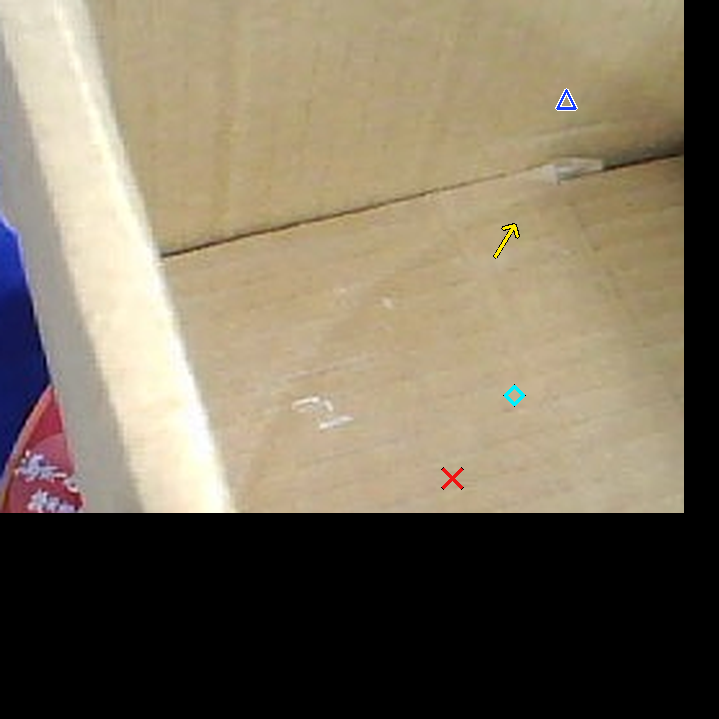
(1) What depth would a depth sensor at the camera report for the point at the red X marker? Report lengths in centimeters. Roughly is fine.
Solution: ~33 centimetres
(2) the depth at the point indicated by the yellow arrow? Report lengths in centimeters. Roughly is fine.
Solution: ~37 centimetres
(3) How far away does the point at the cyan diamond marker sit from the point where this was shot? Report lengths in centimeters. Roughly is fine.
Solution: ~34 centimetres
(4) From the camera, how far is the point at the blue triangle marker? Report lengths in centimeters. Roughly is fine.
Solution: ~35 centimetres
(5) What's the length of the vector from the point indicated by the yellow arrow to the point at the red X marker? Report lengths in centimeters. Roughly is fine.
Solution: ~8 centimetres
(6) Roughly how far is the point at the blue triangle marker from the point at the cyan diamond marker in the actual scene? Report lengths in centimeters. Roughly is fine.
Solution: ~8 centimetres
